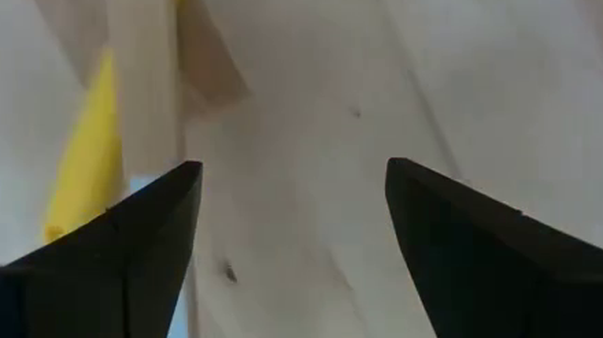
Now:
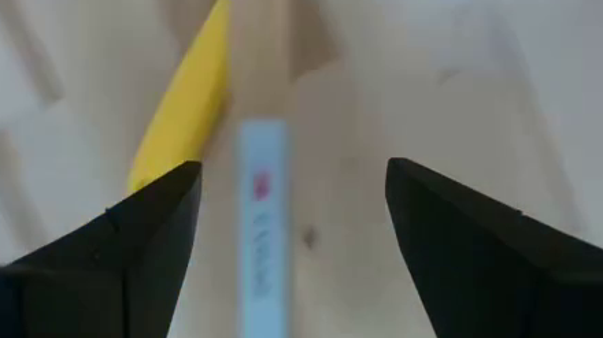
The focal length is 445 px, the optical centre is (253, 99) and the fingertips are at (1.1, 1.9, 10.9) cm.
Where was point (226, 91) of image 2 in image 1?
[119, 144]
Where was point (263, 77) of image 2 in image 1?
[153, 124]
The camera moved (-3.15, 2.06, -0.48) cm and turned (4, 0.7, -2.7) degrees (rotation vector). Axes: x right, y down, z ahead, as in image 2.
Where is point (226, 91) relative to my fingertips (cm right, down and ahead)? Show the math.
In image 1: (119, 144)
Lens distortion: small
With the camera's turn undone = (119, 144) rotated by (-4, -0.7, 2.7) degrees = (109, 169)
Shift in x = 109 − 226 = -117 px
Pixels from centre = 109 − 253 = -144 px
Depth = (focal length × move right − pixels from centre × move ahead) ÷ shift = (445 × (-3.15) − (-144) × (-0.48)) ÷ (-117) = (-1401.75 − 69.12) ÷ (-117) = -1470.87 ÷ (-117) = 12.6 cm
Right of the camera = (x − centre x) × depth ÷ focal length = (226 − 253) × 12.6 ÷ 445 = -0.8 cm
Down from the camera = (y − centre y) × depth ÷ focal length = (91 − 99) × 12.6 ÷ 445 = -0.2 cm
Offset = (right, down, depth) − fingertips = (-0.8, -0.2, 12.6) − (1.1, 1.9, 10.9) = (-1.9, -2.1, 1.7) cm
Would the fingertips close on that exact spot? no
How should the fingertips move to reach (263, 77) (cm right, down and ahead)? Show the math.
In image 1: (153, 124)
Lens distortion: small
With the camera's turn undone = (153, 124) rotated by (-4, -0.7, 2.7) degrees = (145, 151)
Shift in x = 145 − 263 = -118 px
Pixels from centre = 145 − 253 = -108 px
Depth = (focal length × move right − pixels from centre × move ahead) ÷ shift = (445 × (-3.15) − (-108) × (-0.48)) ÷ (-118) = (-1401.75 − 51.84) ÷ (-118) = -1453.59 ÷ (-118) = 12.3 cm
Right of the camera = (x − centre x) × depth ÷ focal length = (263 − 253) × 12.3 ÷ 445 = 0.3 cm
Down from the camera = (y − centre y) × depth ÷ focal length = (77 − 99) × 12.3 ÷ 445 = -0.6 cm
Offset = (right, down, depth) − fingertips = (0.3, -0.6, 12.3) − (1.1, 1.9, 10.9) = (-0.8, -2.5, 1.4) cm
Would the fingertips close on that exact spot? no
